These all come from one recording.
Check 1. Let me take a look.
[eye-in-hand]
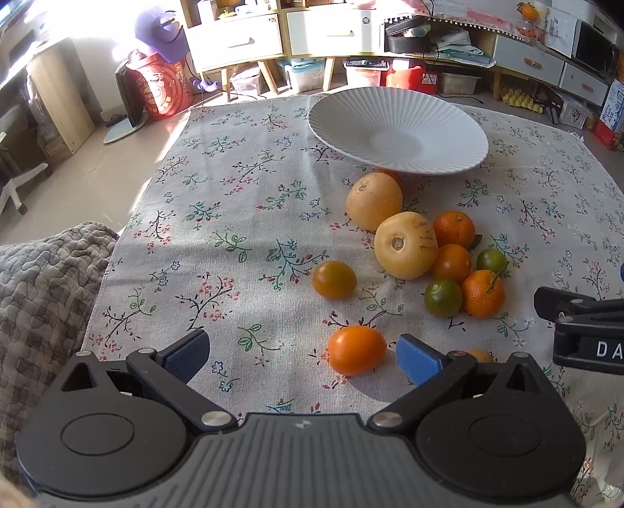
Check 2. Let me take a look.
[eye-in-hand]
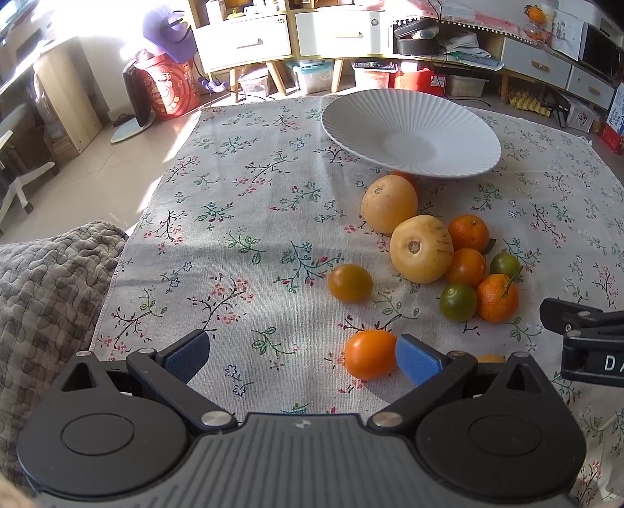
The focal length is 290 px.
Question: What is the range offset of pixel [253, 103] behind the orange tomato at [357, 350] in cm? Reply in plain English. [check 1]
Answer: Along the optical axis, pixel [253, 103] is offset behind the orange tomato at [357, 350] by 24.1 cm.

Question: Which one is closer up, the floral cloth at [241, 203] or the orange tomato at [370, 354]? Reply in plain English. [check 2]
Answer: From the camera's viewpoint, the closer of the floral cloth at [241, 203] and the orange tomato at [370, 354] is the orange tomato.

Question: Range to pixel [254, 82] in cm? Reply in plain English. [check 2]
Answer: The range from the camera to pixel [254, 82] is 109.2 cm.

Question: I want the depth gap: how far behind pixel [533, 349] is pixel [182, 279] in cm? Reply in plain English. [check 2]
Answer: With pixel [533, 349] set to zero depth, pixel [182, 279] sits at 6.8 cm.

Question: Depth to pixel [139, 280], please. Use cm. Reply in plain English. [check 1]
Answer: The camera is separated from pixel [139, 280] by 23.8 cm.

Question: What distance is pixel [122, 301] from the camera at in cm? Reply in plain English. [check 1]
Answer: Seen from the camera, pixel [122, 301] lies at a depth of 22.8 cm.

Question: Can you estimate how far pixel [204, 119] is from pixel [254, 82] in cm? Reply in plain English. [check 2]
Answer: From pixel [254, 82] to pixel [204, 119] it is 90.4 cm.

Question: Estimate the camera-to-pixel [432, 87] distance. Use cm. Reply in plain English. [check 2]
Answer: The camera sees pixel [432, 87] at a depth of 101.6 cm.

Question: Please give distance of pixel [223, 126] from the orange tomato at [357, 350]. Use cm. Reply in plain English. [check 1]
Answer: Pixel [223, 126] and the orange tomato at [357, 350] are 36.0 cm apart.

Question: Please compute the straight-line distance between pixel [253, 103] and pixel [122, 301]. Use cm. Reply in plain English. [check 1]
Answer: The distance separating pixel [253, 103] and pixel [122, 301] is roughly 35.9 cm.

